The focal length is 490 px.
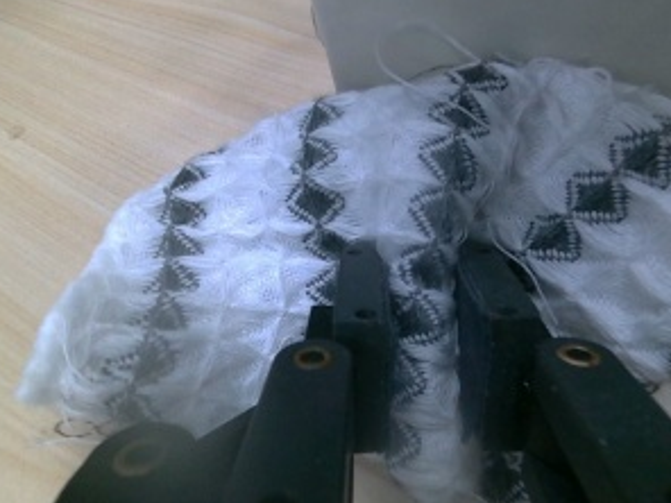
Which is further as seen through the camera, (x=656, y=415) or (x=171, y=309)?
(x=171, y=309)

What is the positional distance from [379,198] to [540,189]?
0.123 ft

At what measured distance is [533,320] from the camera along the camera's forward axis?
7.3 centimetres

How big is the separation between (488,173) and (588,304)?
3.4 cm

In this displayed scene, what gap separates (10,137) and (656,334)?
204 millimetres

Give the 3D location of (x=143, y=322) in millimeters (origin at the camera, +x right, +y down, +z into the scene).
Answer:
(-39, 15, 104)

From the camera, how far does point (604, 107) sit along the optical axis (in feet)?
0.37

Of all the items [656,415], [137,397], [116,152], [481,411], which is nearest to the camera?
[656,415]

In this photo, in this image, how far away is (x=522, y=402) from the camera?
0.07 metres

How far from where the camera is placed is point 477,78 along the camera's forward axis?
0.12 m

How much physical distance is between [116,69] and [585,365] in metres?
0.19

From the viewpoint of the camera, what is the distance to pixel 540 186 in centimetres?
10.8

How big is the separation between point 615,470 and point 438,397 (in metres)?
0.04

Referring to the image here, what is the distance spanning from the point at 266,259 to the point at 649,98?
0.10 metres

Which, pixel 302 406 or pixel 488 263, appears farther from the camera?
pixel 488 263

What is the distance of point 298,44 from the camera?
0.17 metres

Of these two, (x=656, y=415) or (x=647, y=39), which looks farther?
(x=647, y=39)

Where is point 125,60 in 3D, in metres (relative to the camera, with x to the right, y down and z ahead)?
(-0.078, -0.071, 0.188)

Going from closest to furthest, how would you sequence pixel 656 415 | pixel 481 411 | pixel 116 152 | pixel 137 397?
pixel 656 415
pixel 481 411
pixel 137 397
pixel 116 152

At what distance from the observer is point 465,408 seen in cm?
8.4

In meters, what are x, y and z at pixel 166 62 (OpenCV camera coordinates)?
(-0.061, -0.069, 0.183)

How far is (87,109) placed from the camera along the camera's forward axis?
0.588 feet

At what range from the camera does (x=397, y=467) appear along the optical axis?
0.275ft
